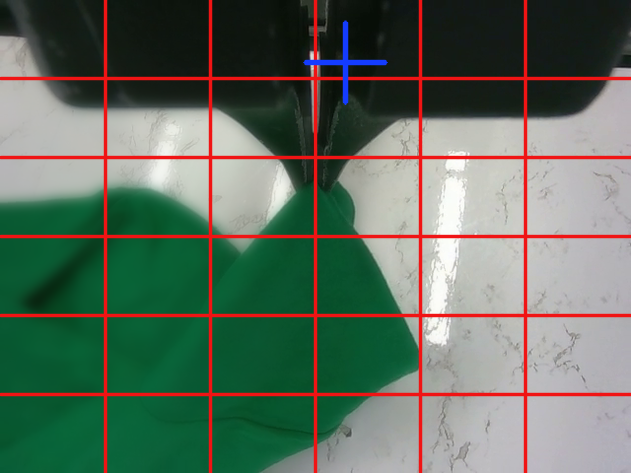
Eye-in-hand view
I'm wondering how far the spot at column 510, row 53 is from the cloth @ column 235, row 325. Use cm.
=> 19.4cm
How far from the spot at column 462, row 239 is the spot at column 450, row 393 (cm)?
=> 10.1cm
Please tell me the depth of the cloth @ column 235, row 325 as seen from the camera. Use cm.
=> 20.5cm
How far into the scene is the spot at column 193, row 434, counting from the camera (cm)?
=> 22.6cm
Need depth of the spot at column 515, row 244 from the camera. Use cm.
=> 25.8cm
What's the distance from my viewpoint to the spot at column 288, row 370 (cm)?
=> 20.9cm
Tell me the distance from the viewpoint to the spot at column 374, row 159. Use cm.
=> 28.9cm
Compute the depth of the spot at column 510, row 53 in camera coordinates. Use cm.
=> 3.1cm
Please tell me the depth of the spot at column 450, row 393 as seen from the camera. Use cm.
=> 24.2cm
